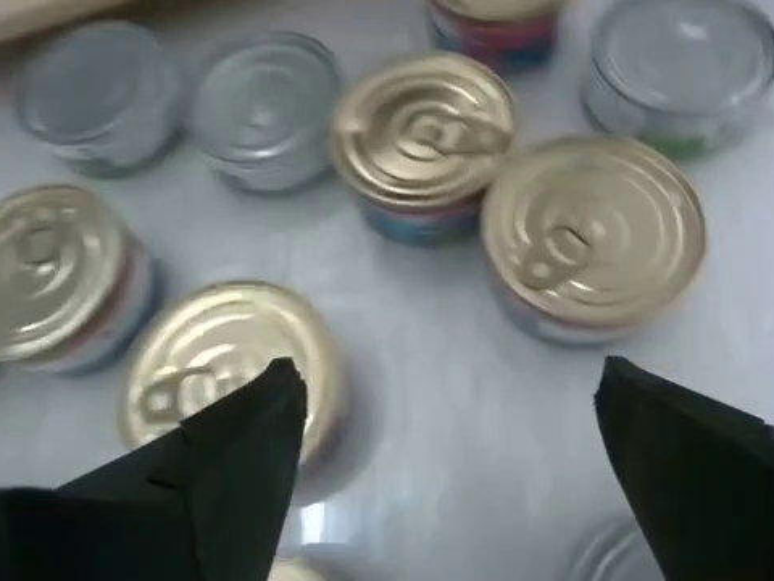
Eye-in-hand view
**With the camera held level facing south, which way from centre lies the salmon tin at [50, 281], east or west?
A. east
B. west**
A

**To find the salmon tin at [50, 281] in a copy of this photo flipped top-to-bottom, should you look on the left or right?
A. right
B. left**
B

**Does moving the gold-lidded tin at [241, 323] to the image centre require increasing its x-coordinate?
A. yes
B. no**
A

